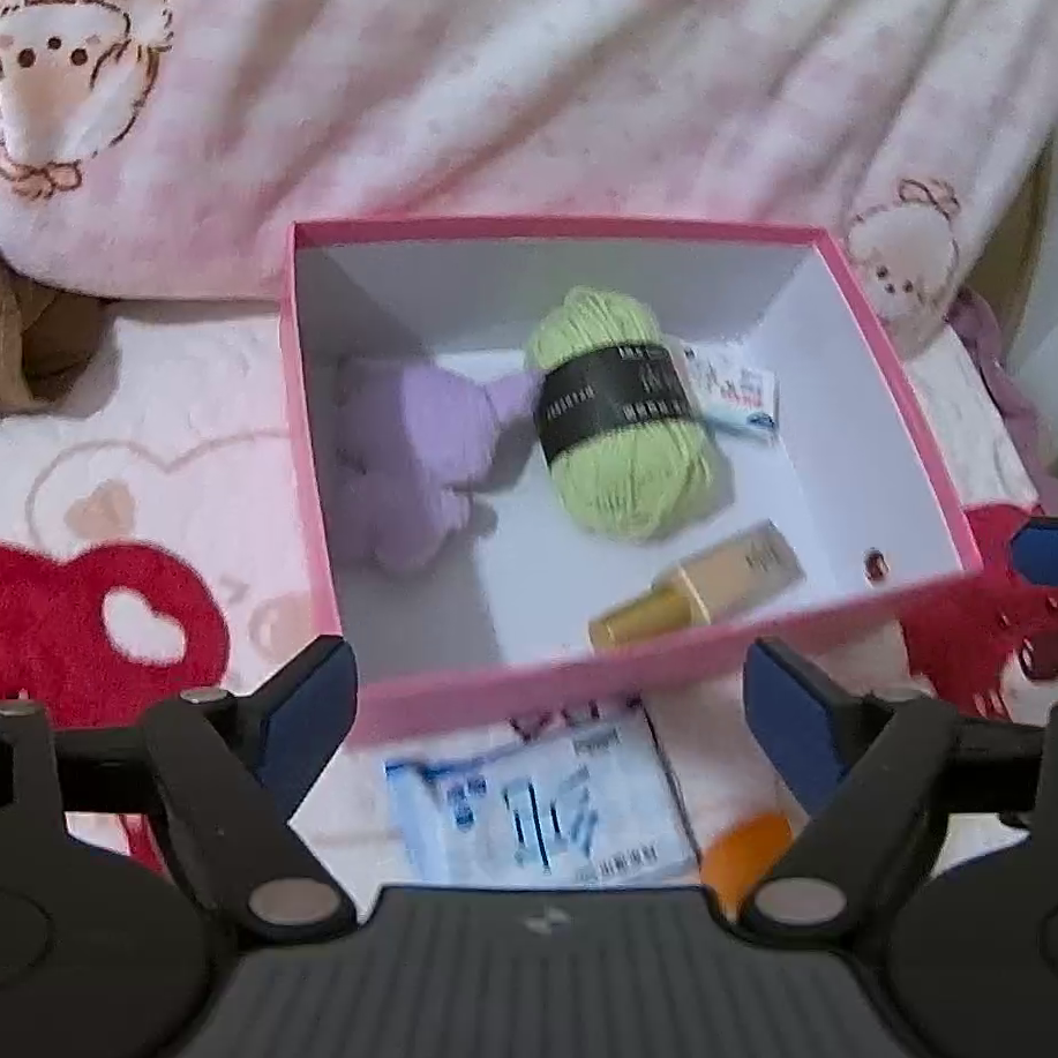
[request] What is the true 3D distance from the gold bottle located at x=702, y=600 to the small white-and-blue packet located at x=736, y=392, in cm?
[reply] 13.4
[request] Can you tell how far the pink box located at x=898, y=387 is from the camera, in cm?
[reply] 39.8
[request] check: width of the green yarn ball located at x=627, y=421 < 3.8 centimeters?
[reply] no
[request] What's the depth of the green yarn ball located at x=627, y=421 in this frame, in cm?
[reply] 38.3
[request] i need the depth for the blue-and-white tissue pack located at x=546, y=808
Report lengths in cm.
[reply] 34.0
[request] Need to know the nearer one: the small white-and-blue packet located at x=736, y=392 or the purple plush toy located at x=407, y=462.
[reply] purple plush toy
